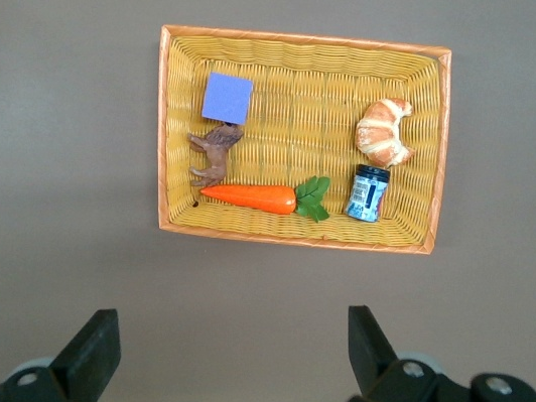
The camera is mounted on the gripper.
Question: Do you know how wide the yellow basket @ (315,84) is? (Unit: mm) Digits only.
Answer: 396

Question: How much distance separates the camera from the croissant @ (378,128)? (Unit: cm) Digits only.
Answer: 54.8

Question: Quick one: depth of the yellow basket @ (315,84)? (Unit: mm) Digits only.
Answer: 585

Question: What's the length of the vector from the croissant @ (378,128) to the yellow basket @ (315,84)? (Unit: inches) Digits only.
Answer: 4.5

